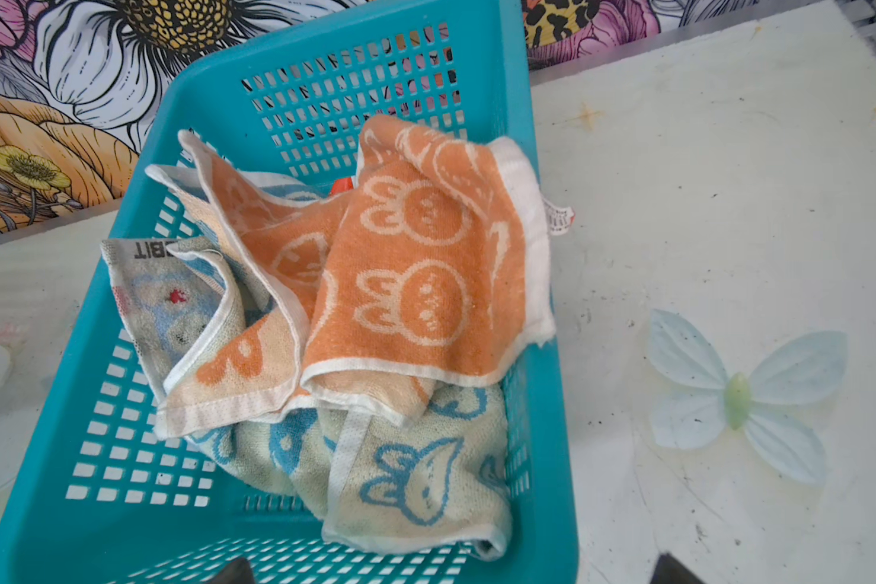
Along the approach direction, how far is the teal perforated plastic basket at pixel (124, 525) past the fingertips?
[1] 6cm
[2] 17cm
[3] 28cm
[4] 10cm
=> [4]
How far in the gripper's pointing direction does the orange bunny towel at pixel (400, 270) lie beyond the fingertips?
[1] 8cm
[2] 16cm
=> [2]
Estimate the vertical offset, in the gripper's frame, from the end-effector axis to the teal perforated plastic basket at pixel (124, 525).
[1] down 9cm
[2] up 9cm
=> [1]
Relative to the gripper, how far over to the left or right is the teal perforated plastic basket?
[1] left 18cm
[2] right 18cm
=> [1]
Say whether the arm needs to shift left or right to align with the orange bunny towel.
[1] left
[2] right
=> [1]
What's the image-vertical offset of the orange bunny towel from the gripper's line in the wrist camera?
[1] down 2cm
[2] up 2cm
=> [2]
